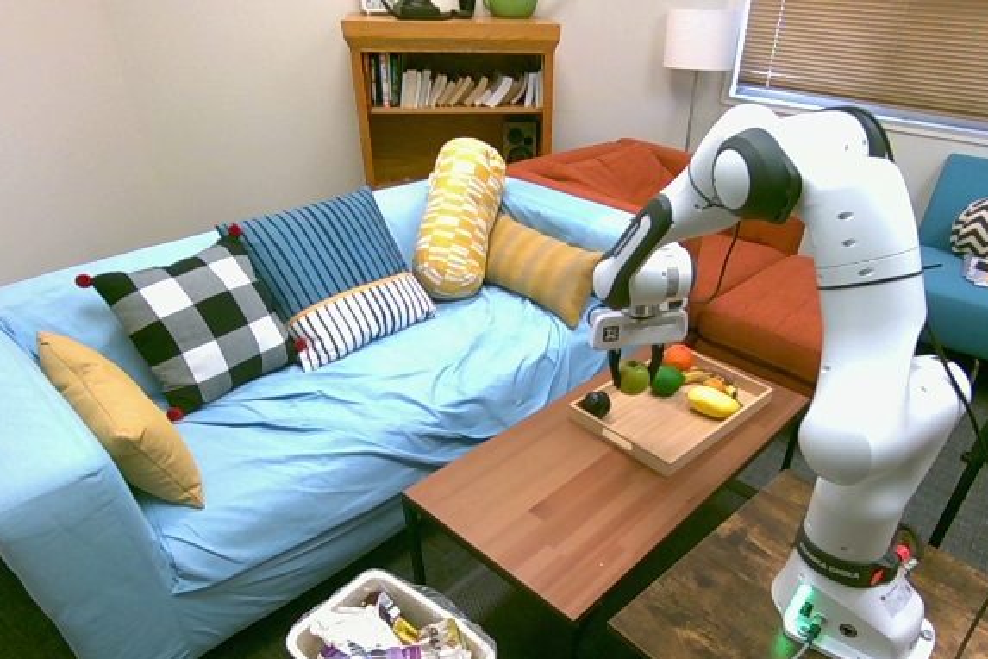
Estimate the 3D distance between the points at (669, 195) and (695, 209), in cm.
5.0
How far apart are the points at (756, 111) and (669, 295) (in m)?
0.359
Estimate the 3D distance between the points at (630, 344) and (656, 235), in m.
0.349
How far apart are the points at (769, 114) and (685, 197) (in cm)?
15.5
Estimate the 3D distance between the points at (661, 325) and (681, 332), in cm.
4.8
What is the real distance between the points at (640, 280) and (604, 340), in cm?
20.9
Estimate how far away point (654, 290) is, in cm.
116.8
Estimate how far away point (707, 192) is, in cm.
95.9
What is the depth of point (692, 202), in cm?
98.4
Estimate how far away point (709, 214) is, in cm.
98.2
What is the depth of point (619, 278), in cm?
113.2
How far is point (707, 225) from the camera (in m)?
1.000
